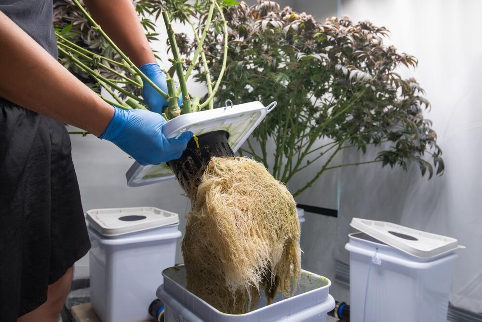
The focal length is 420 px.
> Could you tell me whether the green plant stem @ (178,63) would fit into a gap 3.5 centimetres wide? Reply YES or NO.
YES.
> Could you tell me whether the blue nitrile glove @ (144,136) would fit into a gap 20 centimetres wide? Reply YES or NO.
YES.
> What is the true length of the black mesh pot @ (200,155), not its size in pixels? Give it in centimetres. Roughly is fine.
14 centimetres.
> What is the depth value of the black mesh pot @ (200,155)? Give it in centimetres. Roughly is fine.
84 centimetres.
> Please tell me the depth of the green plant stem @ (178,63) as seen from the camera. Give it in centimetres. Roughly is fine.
89 centimetres.
